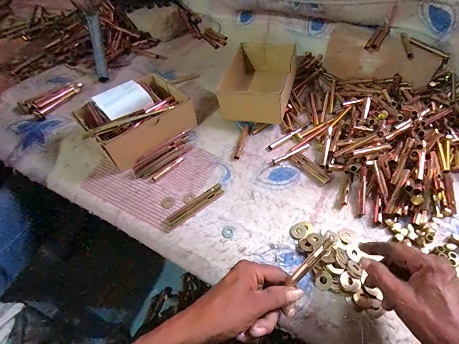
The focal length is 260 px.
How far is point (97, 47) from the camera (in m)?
0.621
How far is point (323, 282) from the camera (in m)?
0.358
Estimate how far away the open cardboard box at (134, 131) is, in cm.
49.6
